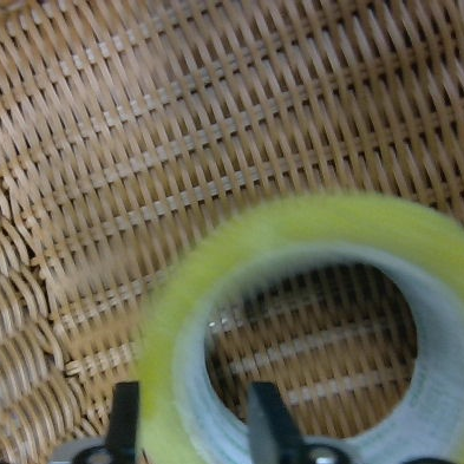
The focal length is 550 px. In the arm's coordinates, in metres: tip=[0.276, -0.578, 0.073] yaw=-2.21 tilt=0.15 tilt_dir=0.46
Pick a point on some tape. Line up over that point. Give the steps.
Tape: pixel (461, 412)
Going straight down, the gripper lands at: (204, 383)
Offset right in the image ≈ 0.079 m
Offset up in the image ≈ -0.004 m
Image right, in the arm's axes = (cos(yaw), sin(yaw)) = (cos(-2.21), sin(-2.21)) = (-0.597, -0.803)
Image up, in the arm's axes = (-sin(yaw), cos(yaw)) = (0.803, -0.597)
Move = offset right * image right + offset up * image up = 0.079 * (-0.597, -0.803) + (-0.004) * (0.803, -0.597) = (-0.050, -0.061) m
New position = tip + move = (0.276, -0.578) + (-0.050, -0.061) = (0.226, -0.639) m
Length of the move = sqrt((-0.050)^2 + (-0.061)^2) = 0.079 m
Lined up before moving (within 0.02 m)? 0.079 >= 0.02, so no
